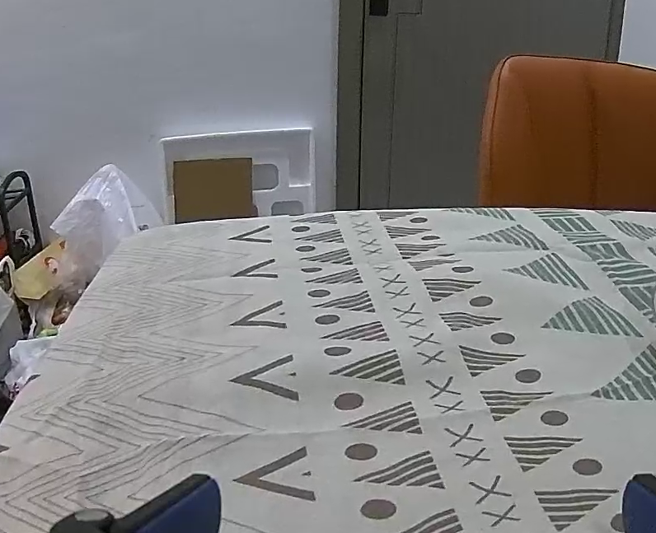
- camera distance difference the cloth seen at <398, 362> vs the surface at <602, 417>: 55 mm
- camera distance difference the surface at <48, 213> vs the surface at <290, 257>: 1300 mm
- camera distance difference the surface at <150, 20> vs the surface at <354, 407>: 1288 mm
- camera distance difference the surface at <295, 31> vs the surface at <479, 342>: 1280 mm
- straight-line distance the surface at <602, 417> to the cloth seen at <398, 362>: 142 mm
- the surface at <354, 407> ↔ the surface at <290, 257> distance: 229 mm
